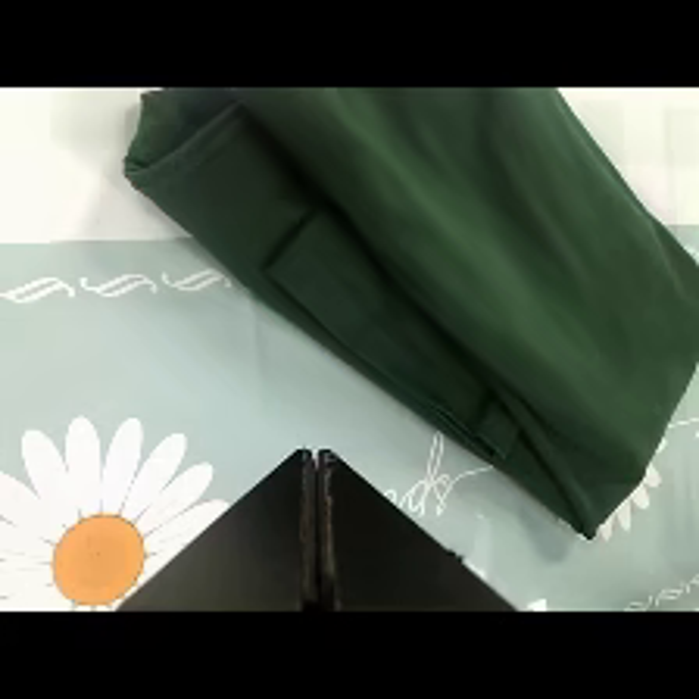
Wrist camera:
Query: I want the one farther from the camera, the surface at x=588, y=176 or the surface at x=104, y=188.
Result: surface at x=588, y=176
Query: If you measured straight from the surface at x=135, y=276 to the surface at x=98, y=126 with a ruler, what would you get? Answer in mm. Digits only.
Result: 63
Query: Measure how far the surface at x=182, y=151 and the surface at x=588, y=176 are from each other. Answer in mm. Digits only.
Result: 219
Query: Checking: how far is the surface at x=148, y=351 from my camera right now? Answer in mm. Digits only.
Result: 322
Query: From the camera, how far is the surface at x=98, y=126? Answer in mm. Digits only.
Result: 309
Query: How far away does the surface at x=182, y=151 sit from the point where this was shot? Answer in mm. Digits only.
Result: 320
